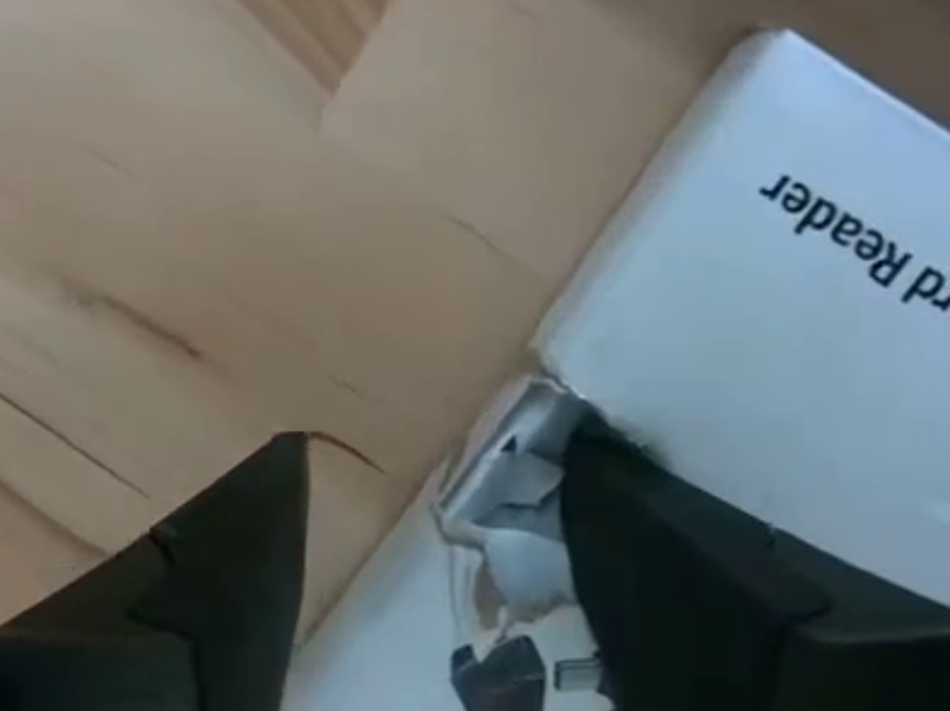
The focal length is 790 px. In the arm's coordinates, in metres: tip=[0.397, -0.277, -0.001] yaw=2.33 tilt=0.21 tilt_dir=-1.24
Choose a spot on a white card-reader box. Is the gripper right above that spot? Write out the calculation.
White card-reader box: at (864, 324)
Going straight down, the gripper lands at: (452, 473)
Error right in the picture ≈ 0.046 m
Error up in the picture ≈ 0.025 m
Picture right, in the arm's axes = (cos(yaw), sin(yaw)) = (cos(2.33), sin(2.33)) = (-0.688, 0.725)
Picture up, in the arm's axes = (-sin(yaw), cos(yaw)) = (-0.725, -0.688)
Move = error right × picture right + error up × picture up = 0.046 × (-0.688, 0.725) + 0.025 × (-0.725, -0.688) = (-0.050, 0.016) m
New position = tip + move = (0.397, -0.277) + (-0.050, 0.016) = (0.347, -0.261) m
Length of the move = √((-0.050)² + 0.016²) = 0.052 m
Lined up (within 0.02 m)? 0.052 ≥ 0.02, so no
